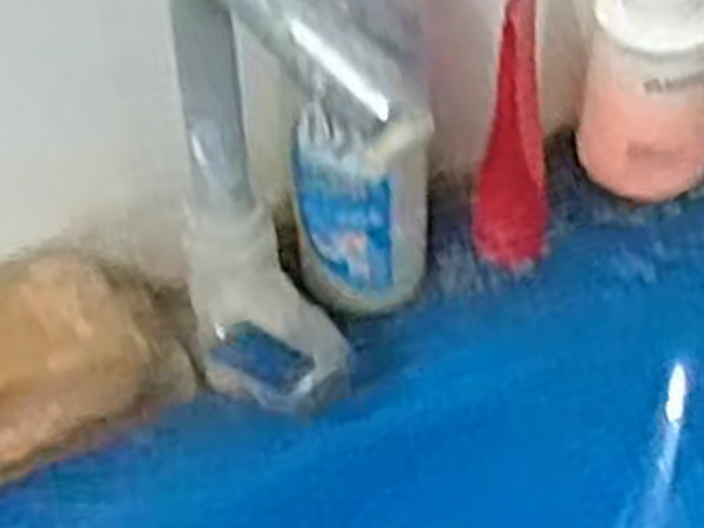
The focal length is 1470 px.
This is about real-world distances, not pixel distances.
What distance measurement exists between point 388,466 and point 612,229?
16.5 cm

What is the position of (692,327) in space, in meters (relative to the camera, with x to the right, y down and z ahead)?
(0.165, 0.031, 0.701)

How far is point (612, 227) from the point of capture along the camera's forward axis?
0.73m

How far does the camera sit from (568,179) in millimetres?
743

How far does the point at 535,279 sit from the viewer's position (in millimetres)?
717

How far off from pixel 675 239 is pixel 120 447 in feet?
0.95

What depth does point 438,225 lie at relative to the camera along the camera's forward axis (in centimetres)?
72.3

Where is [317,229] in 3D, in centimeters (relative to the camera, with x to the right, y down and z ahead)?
(-1.5, -1.6, 67.2)

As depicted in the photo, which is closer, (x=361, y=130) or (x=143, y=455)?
(x=361, y=130)

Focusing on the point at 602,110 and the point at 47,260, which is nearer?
the point at 47,260

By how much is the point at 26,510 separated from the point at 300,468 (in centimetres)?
12.6

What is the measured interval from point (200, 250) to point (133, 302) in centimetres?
4.2

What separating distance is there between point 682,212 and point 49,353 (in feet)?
1.06

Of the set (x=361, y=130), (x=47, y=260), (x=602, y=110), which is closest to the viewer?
(x=361, y=130)

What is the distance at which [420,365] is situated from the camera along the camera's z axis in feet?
2.33

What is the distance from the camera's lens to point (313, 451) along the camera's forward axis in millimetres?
697

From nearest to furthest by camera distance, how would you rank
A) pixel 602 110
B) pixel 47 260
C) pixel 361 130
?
pixel 361 130
pixel 47 260
pixel 602 110

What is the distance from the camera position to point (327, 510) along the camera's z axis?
27.34 inches

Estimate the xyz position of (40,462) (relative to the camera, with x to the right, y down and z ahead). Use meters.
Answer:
(-0.133, 0.085, 0.647)

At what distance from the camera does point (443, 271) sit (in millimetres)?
718

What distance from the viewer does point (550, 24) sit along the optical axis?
72.0cm

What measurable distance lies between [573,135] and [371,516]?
21.7cm
